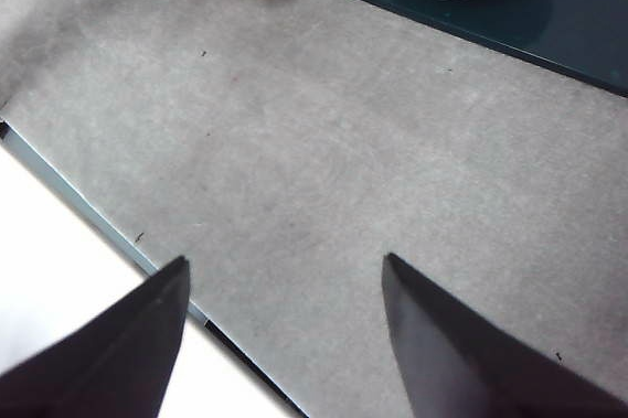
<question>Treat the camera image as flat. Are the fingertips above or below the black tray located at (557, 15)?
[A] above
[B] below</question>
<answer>[B] below</answer>
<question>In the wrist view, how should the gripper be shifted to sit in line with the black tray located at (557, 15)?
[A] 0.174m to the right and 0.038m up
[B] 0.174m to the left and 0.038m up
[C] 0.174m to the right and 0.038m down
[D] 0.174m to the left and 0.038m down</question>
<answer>[A] 0.174m to the right and 0.038m up</answer>
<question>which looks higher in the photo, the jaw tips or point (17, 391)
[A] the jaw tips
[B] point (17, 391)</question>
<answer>[A] the jaw tips</answer>
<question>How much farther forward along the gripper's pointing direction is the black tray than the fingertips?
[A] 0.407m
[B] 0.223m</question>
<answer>[B] 0.223m</answer>
